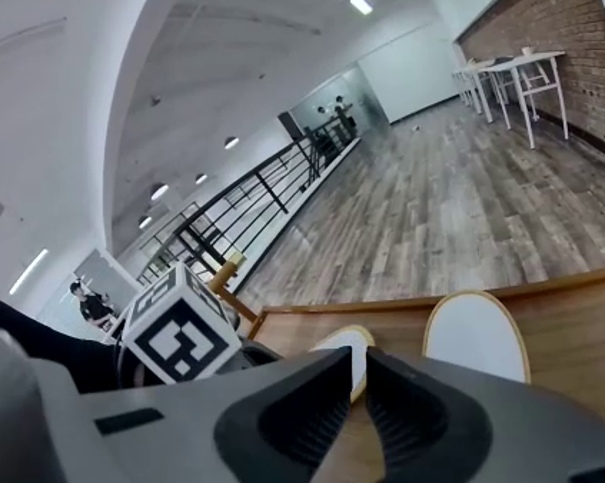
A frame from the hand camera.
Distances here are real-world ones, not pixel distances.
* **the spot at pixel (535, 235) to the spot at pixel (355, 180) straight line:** 9 feet.
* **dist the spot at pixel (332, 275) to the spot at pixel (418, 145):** 8 feet.
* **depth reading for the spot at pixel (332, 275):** 5 feet.
